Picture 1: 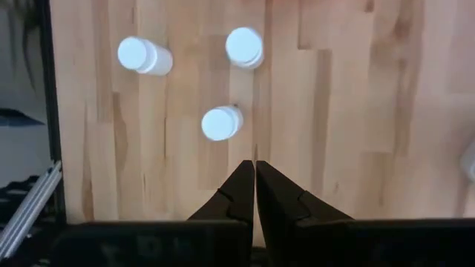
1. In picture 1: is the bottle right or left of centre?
Left.
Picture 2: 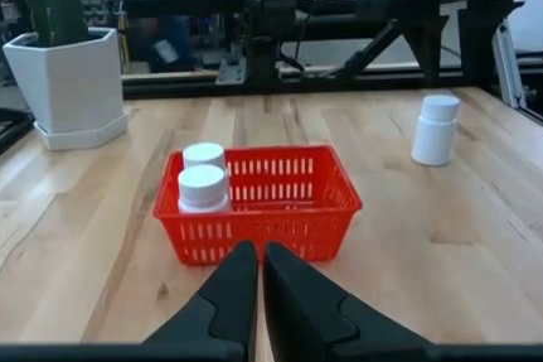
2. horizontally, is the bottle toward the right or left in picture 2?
Right.
